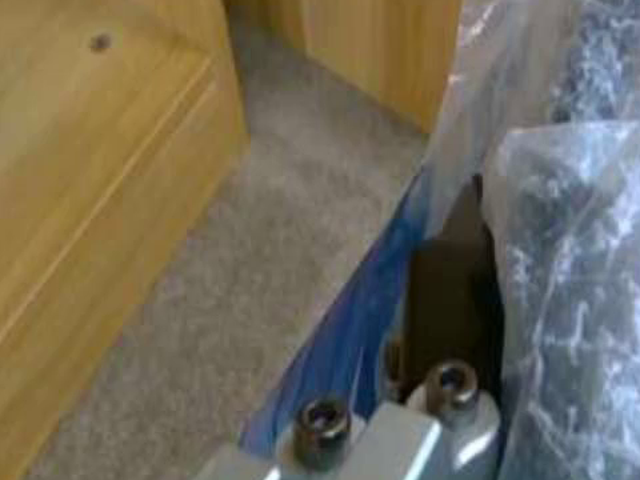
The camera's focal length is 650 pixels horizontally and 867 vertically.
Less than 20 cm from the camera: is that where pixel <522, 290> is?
Yes.

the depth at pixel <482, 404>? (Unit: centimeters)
About 9.8 cm.

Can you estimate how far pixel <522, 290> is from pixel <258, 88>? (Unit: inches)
It's about 19.6 in.

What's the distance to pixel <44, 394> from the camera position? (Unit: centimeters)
The camera is 44.4 cm from pixel <44, 394>.

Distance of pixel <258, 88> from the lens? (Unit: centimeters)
Approximately 57.3 cm.

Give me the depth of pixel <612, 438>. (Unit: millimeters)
Looks like 83 mm.

